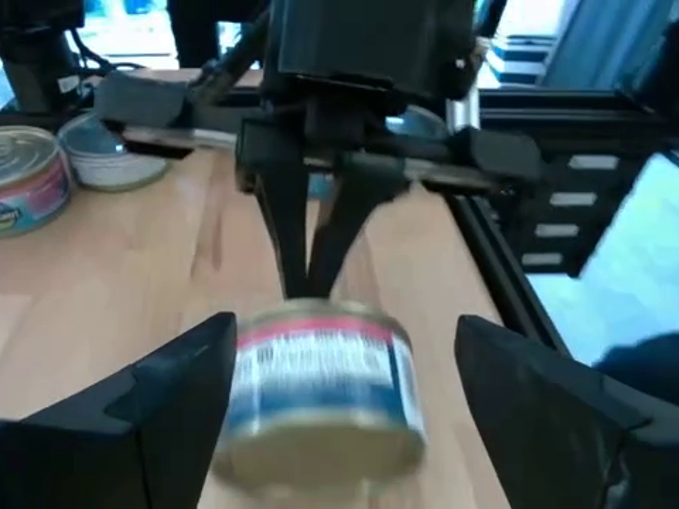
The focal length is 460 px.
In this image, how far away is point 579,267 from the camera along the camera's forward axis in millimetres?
543

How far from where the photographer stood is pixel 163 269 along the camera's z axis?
0.283 meters

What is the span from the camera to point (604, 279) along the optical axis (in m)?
1.451

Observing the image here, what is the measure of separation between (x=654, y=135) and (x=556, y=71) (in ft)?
7.592

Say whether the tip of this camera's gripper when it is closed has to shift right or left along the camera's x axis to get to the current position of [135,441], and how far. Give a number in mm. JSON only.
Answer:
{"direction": "left", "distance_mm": 27}

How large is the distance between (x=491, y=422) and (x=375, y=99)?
11.9 centimetres

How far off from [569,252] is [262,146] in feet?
1.496

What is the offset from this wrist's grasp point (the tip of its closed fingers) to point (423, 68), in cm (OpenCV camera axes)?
(2.3, -7.3, 2.3)

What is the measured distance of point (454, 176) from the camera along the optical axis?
0.642 feet

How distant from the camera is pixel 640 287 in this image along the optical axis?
56.53 inches

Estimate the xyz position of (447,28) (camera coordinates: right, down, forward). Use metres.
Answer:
(0.030, -0.063, 0.130)

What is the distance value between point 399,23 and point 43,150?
28.6cm

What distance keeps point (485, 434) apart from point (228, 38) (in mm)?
764

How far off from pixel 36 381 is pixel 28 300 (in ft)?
0.200

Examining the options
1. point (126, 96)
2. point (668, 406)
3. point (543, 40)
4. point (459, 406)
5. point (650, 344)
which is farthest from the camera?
point (543, 40)

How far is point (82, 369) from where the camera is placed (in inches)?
8.81

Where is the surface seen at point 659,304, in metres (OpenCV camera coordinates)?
(0.919, 0.145, 1.390)

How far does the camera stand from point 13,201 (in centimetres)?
28.3

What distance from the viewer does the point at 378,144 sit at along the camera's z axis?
18.5 cm

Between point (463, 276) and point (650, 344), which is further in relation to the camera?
point (650, 344)

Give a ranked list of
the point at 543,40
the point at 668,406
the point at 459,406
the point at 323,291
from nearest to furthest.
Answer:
the point at 668,406 → the point at 323,291 → the point at 459,406 → the point at 543,40

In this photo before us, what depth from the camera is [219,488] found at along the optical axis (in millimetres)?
187

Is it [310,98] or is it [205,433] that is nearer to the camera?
[205,433]

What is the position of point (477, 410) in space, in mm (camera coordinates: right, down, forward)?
(29, 33, 98)

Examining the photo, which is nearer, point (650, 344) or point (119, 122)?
point (119, 122)

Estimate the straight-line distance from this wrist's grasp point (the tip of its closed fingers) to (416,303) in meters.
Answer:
0.174

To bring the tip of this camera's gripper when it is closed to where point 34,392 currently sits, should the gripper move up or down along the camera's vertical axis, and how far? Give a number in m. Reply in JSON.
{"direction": "down", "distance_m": 0.048}
